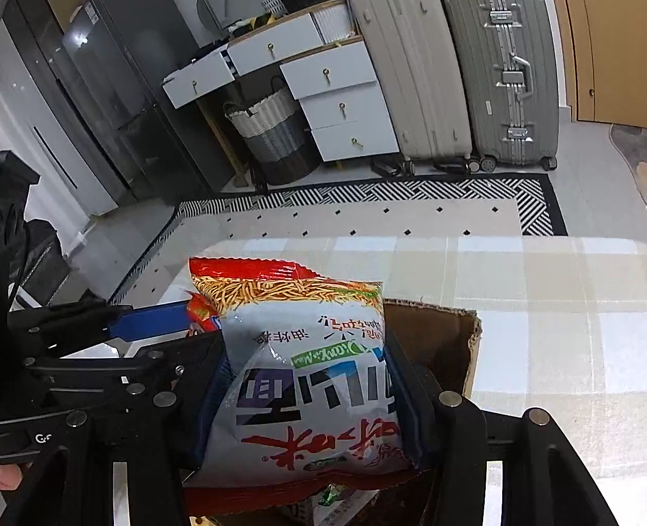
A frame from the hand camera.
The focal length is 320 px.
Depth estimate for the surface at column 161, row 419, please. Estimated at 0.064 meters.
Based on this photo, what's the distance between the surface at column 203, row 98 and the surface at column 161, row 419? I'd say 1.864 meters.
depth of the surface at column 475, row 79 0.956 meters from the camera.
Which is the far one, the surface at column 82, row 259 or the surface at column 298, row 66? the surface at column 82, row 259
